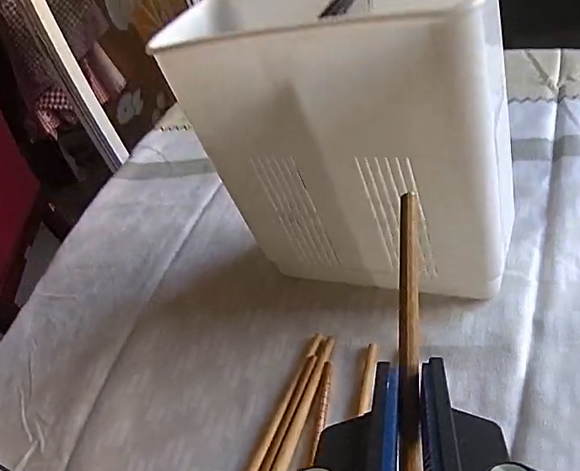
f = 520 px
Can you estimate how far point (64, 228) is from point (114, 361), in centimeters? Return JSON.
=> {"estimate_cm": 121.3}
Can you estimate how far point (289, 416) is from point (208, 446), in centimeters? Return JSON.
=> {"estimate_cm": 4.8}
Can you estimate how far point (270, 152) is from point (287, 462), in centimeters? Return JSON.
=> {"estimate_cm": 14.1}
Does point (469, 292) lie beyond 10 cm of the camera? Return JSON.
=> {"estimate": true}
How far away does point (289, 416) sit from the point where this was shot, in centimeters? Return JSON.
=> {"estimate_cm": 24.2}
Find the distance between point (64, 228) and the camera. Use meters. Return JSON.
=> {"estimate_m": 1.399}
